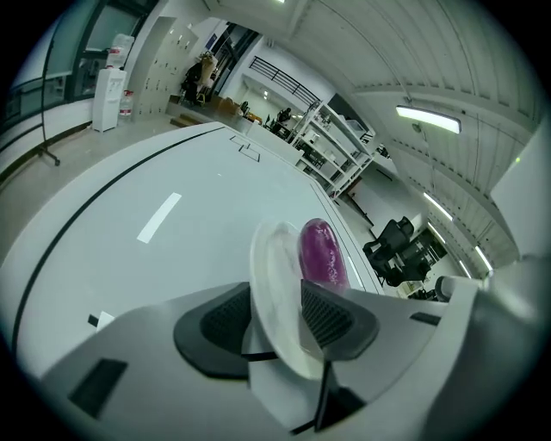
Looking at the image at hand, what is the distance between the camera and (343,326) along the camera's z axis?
0.157 ft

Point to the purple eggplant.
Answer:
[322, 254]

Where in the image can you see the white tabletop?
(129, 251)

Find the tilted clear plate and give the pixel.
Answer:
[270,257]

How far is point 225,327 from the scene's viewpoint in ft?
0.186
